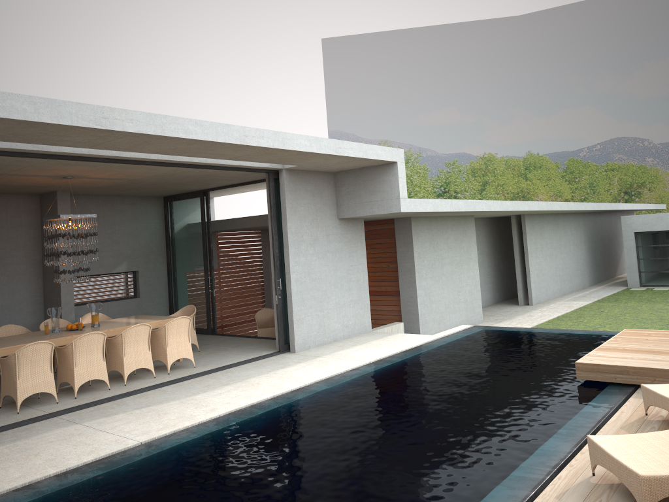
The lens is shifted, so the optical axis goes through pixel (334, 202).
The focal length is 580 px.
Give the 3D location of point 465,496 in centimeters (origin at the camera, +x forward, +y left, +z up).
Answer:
(421, -96, -214)

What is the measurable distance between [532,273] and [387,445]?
48.8 feet

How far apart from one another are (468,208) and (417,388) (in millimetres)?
6016

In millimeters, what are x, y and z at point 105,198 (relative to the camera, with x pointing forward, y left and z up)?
(12825, 5087, 92)

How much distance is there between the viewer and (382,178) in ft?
35.2

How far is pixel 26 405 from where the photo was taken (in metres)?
7.66

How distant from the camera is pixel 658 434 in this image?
4.39m

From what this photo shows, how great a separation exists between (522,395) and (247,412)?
319 centimetres

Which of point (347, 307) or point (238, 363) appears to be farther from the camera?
point (347, 307)

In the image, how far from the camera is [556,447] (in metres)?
5.01

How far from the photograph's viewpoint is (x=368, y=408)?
21.5 ft

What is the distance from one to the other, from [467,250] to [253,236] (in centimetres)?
604

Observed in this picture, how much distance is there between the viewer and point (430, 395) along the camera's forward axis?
273 inches

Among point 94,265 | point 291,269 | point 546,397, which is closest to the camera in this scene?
point 546,397

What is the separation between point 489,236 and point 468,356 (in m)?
11.8

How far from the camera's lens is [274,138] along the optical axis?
26.6 ft

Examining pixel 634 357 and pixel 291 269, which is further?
pixel 291 269

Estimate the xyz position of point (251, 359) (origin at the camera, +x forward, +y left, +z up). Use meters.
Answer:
(9.73, 1.39, -2.64)

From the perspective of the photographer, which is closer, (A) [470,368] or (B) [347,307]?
(A) [470,368]

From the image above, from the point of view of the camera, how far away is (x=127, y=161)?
820 centimetres

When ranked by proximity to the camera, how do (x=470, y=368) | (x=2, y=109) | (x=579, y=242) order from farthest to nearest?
(x=579, y=242) > (x=470, y=368) > (x=2, y=109)

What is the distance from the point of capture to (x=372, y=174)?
10870mm

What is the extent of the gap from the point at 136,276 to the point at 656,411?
10.9 metres
